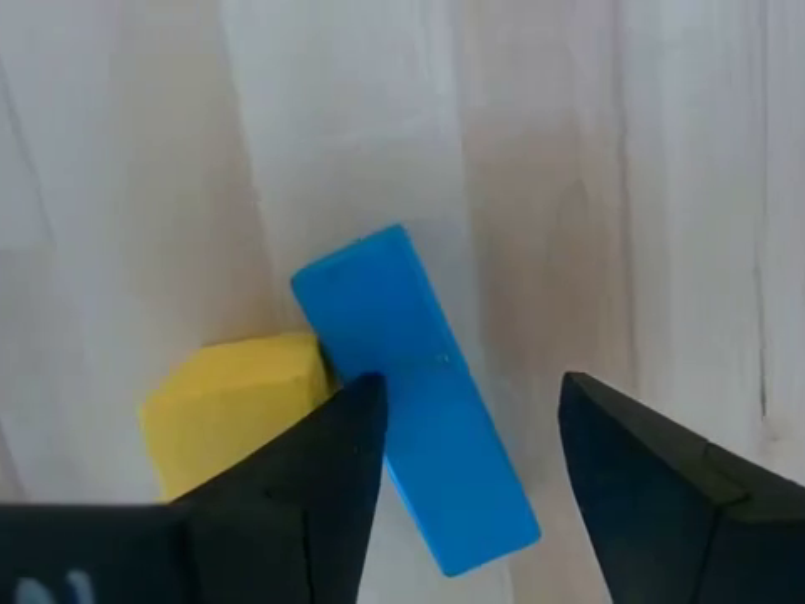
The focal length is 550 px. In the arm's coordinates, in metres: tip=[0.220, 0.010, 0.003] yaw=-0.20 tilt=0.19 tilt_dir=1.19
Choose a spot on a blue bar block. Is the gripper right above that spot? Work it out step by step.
Blue bar block: pixel (411, 398)
Spot straight below the gripper: (475, 399)
Gap right in the image ~ -0.012 m
Gap up in the image ~ 0.001 m
Image right, in the arm's axes = (cos(yaw), sin(yaw)) = (cos(-0.20), sin(-0.20)) = (0.980, -0.199)
Image up, in the arm's axes = (-sin(yaw), cos(yaw)) = (0.199, 0.980)
Move = gap right * image right + gap up * image up = -0.012 * (0.980, -0.199) + 0.001 * (0.199, 0.980) = (-0.012, 0.003) m
Goal = tip + move = (0.220, 0.010) + (-0.012, 0.003) = (0.208, 0.013) m
Length of the move = sqrt((-0.012)**2 + 0.003**2) = 0.012 m
Lined up (within 0.02 m)? 0.012 < 0.02, so yes
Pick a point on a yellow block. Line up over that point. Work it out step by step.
Yellow block: pixel (232, 426)
Spot straight below the gripper: (475, 399)
Gap right in the image ~ -0.044 m
Gap up in the image ~ 0.000 m
Image right, in the arm's axes = (cos(yaw), sin(yaw)) = (cos(-0.20), sin(-0.20)) = (0.980, -0.199)
Image up, in the arm's axes = (-sin(yaw), cos(yaw)) = (0.199, 0.980)
Move = gap right * image right + gap up * image up = -0.044 * (0.980, -0.199) + 0.000 * (0.199, 0.980) = (-0.043, 0.009) m
Goal = tip + move = (0.220, 0.010) + (-0.043, 0.009) = (0.177, 0.019) m
Length of the move = sqrt((-0.043)**2 + 0.009**2) = 0.044 m
Lined up before the move (within 0.02 m)? 0.044 >= 0.02, so no
